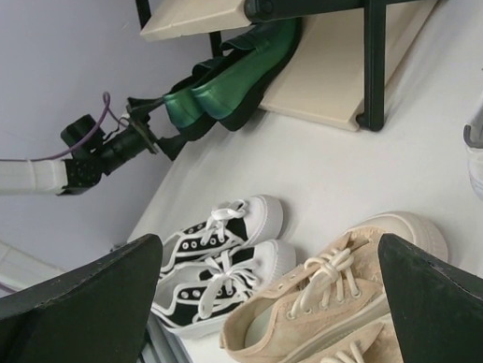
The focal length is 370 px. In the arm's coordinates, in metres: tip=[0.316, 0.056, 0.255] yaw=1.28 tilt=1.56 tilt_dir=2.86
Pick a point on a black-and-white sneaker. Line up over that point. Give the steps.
Black-and-white sneaker: at (244, 223)
Where the gripper would land: (470, 361)
Gap right in the picture ≈ -0.228 m
Gap up in the picture ≈ 0.217 m
Picture right, in the arm's axes = (cos(yaw), sin(yaw)) = (cos(1.28), sin(1.28)) = (0.287, 0.958)
Picture up, in the arm's axes = (-sin(yaw), cos(yaw)) = (-0.958, 0.287)
Move = gap right × picture right + gap up × picture up = -0.228 × (0.287, 0.958) + 0.217 × (-0.958, 0.287) = (-0.273, -0.156) m
Target = tip + move = (0.316, 0.056) + (-0.273, -0.156) = (0.043, -0.100) m
Length of the move = √((-0.273)² + (-0.156)²) = 0.314 m
Already lined up (within 0.02 m)? 0.314 ≥ 0.02, so no
